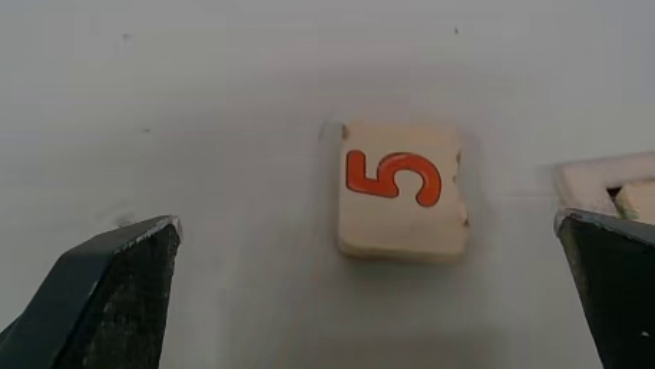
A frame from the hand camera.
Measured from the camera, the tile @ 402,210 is 0.120 m away.
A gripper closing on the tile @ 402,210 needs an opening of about 0.026 m.
